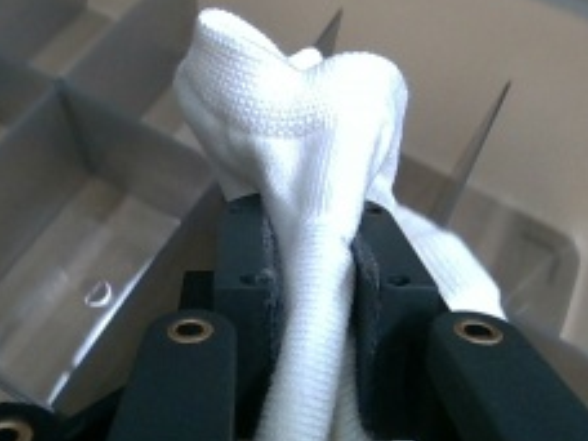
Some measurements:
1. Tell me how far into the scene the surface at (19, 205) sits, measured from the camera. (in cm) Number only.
17.3
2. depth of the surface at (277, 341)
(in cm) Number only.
8.5
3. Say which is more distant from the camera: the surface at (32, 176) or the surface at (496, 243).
surface at (496, 243)
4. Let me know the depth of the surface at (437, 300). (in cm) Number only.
7.9
